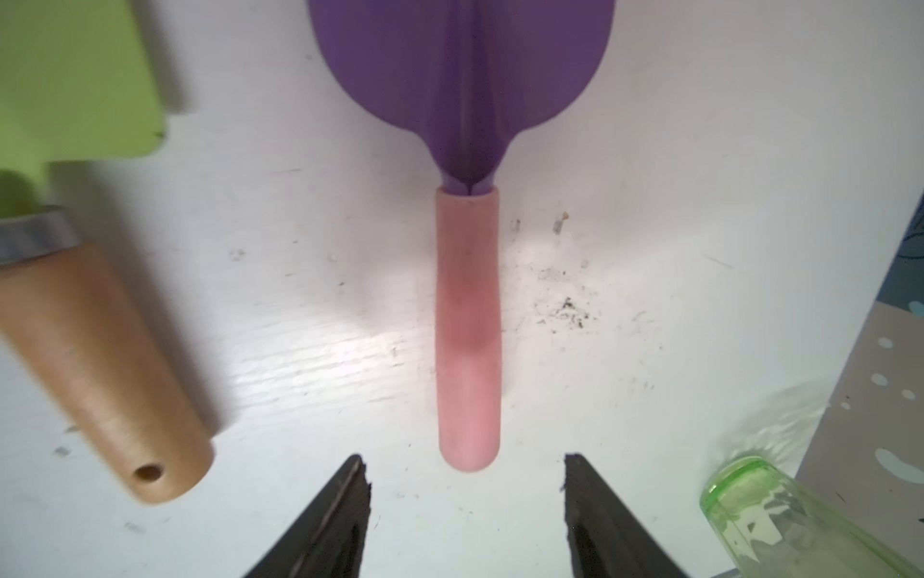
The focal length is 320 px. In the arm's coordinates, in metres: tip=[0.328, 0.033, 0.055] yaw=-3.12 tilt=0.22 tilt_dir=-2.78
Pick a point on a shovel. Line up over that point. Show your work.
Shovel: pixel (78, 95)
Spot straight below the gripper: (452, 419)
Error right in the picture ≈ -0.079 m
Error up in the picture ≈ 0.092 m
Picture right, in the arm's axes = (cos(yaw), sin(yaw)) = (cos(-3.12), sin(-3.12)) = (-1.000, -0.022)
Picture up, in the arm's axes = (-sin(yaw), cos(yaw)) = (0.022, -1.000)
Move = error right · picture right + error up · picture up = -0.079 · (-1.000, -0.022) + 0.092 · (0.022, -1.000) = (0.081, -0.090) m
Goal = tip + move = (0.328, 0.033) + (0.081, -0.090) = (0.409, -0.057) m
Distance to move = √(0.081² + (-0.090)²) = 0.121 m
Lined up before moving (within 0.02 m)? 0.121 ≥ 0.02, so no
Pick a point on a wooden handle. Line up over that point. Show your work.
Wooden handle: pixel (149, 452)
Spot straight below the gripper: (452, 419)
Error right in the picture ≈ -0.091 m
Error up in the picture ≈ 0.003 m
Picture right, in the arm's axes = (cos(yaw), sin(yaw)) = (cos(-3.12), sin(-3.12)) = (-1.000, -0.022)
Picture up, in the arm's axes = (-sin(yaw), cos(yaw)) = (0.022, -1.000)
Move = error right · picture right + error up · picture up = -0.091 · (-1.000, -0.022) + 0.003 · (0.022, -1.000) = (0.091, -0.001) m
Goal = tip + move = (0.328, 0.033) + (0.091, -0.001) = (0.419, 0.032) m
Distance to move = √(0.091² + (-0.001)²) = 0.091 m
Lined up before moving (within 0.02 m)? 0.091 ≥ 0.02, so no
